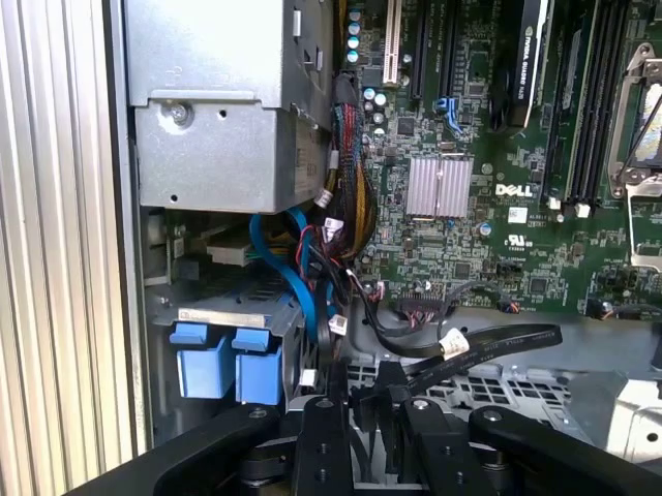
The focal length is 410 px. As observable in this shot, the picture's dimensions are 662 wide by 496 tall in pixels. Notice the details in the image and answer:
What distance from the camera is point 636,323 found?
31.7 centimetres

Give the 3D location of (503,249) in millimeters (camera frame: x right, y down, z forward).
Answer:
(129, -2, 307)

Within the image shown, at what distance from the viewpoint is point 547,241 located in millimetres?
302

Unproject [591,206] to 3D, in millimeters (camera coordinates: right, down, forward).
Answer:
(180, -32, 281)

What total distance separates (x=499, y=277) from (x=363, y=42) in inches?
7.82

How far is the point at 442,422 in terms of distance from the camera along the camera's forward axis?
105mm

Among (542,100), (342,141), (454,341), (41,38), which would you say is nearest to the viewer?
(454,341)

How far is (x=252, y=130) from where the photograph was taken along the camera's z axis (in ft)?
0.554

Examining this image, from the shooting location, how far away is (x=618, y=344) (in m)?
0.323

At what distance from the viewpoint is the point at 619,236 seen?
0.968 feet

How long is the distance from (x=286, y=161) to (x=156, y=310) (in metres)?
0.101

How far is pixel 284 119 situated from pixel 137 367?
0.447 ft

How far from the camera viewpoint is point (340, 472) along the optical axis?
0.081 meters

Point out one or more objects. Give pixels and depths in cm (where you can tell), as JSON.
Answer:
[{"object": "loose wires", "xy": [331, 268]}, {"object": "green motherboard", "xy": [487, 207], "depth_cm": 30.2}, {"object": "black flat cable", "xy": [487, 341]}]

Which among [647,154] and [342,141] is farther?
[647,154]

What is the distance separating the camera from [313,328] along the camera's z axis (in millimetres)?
236

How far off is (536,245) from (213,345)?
23.9cm
